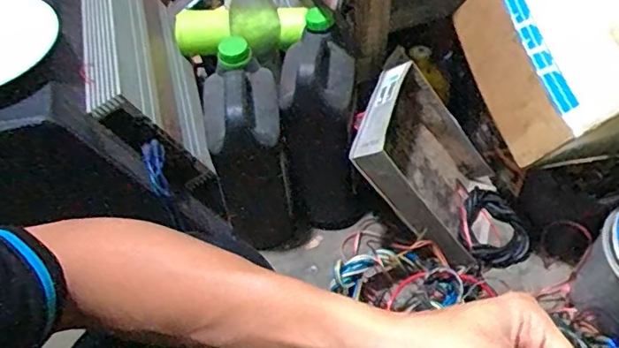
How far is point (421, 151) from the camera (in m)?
0.888
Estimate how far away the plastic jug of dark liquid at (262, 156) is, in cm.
92.5
